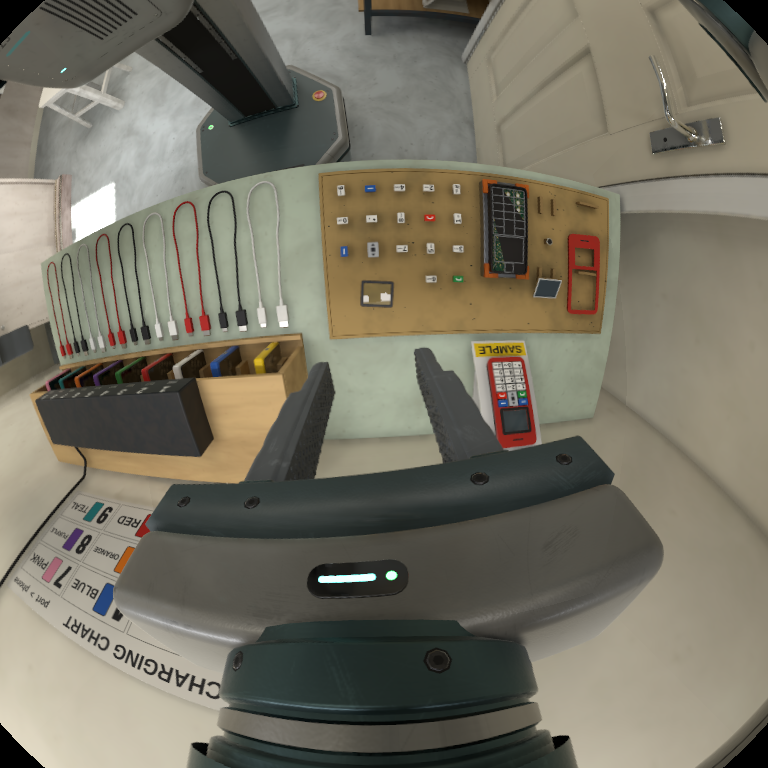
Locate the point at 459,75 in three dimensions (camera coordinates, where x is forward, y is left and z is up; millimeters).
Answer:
(834, -329, 1344)

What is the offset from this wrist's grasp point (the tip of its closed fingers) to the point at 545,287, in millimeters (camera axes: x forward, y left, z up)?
(194, -248, 135)

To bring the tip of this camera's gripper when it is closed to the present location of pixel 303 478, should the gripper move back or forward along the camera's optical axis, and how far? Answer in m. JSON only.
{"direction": "back", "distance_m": 0.092}

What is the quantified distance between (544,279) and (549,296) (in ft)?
0.117

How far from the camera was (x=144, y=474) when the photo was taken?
0.394m

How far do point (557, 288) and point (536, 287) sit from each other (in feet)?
0.126

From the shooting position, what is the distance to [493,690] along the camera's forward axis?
0.026 m

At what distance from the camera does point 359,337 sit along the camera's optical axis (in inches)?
17.27

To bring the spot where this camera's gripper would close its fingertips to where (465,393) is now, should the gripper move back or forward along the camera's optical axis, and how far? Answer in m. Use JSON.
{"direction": "back", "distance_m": 0.073}

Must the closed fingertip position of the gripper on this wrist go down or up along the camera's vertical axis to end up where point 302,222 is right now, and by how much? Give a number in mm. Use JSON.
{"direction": "up", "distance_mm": 212}

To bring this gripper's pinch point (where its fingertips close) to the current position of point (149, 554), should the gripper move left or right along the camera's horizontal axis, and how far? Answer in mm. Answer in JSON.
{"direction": "left", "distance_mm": 51}

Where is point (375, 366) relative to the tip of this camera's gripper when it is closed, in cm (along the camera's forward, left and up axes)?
(25.4, 0.6, 1.8)

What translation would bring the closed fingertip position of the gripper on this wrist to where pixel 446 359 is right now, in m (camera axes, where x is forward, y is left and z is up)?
(0.253, -0.102, 0.029)

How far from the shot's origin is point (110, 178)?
889 millimetres

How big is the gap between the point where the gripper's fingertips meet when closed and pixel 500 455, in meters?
0.139

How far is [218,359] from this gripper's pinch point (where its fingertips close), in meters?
0.269

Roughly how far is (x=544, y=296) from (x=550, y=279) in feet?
0.103

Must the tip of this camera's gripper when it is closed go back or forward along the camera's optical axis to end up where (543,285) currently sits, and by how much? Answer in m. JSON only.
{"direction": "forward", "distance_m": 0.192}

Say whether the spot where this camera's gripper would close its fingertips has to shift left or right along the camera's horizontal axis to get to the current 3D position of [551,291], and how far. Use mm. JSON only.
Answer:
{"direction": "right", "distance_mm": 261}

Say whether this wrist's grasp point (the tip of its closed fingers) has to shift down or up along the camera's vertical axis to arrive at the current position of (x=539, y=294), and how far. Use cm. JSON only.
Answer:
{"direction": "up", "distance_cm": 12.7}
